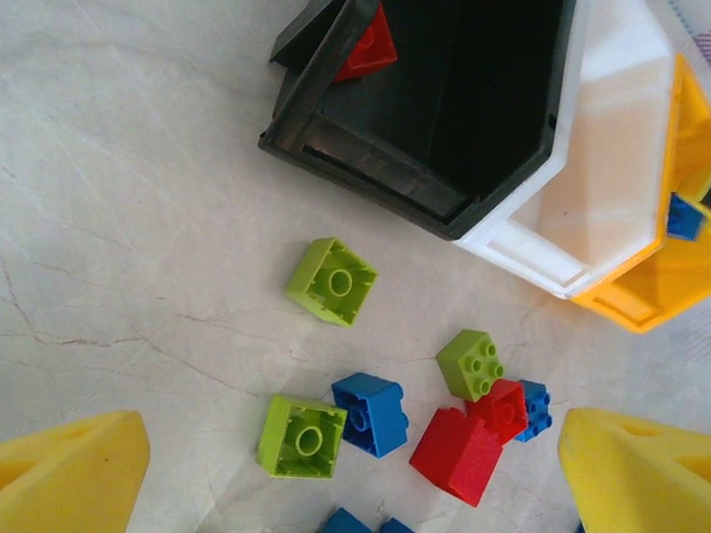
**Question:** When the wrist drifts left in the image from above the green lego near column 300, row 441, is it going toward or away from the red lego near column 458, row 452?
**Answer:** away from

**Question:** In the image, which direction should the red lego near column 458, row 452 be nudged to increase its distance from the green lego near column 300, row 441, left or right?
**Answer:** right

